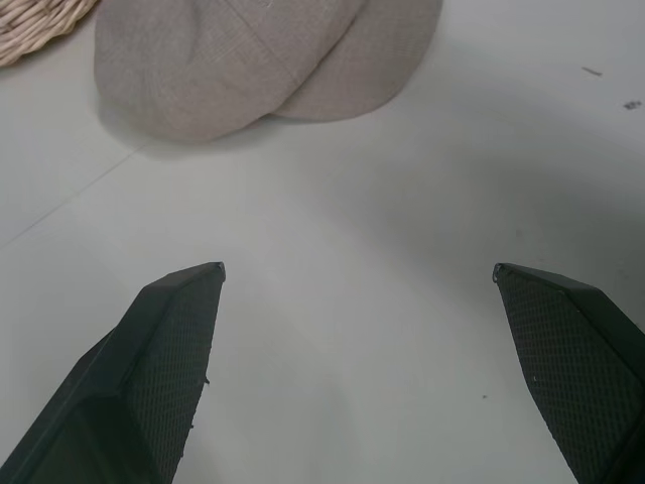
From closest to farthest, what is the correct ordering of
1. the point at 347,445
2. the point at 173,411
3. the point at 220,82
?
the point at 173,411 < the point at 347,445 < the point at 220,82

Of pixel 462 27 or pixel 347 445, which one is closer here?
pixel 347 445

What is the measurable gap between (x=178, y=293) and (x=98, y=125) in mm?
276

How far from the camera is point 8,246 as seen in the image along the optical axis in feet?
0.869

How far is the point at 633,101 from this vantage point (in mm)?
227

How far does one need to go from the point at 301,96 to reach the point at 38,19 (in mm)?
265

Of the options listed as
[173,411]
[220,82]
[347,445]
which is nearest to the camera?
[173,411]

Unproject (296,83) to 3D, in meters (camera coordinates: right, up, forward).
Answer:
(-0.016, 0.102, 0.251)

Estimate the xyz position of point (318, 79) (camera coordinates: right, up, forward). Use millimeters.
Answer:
(-2, 112, 269)

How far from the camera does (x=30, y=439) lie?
54mm

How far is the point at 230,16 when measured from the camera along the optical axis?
0.225 m

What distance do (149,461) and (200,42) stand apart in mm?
233

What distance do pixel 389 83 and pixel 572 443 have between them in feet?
0.784

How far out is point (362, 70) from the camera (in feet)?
0.881

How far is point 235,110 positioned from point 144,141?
0.237 ft

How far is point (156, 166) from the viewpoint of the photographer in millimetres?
266

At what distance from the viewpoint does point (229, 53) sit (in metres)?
0.232

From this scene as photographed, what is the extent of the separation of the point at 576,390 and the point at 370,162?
0.190 m

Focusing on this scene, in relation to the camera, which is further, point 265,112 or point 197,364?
point 265,112

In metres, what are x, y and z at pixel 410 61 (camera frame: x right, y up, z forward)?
(0.059, 0.123, 0.266)

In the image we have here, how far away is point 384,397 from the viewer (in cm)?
17.9

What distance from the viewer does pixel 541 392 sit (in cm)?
8.2

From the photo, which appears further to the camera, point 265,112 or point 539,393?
point 265,112
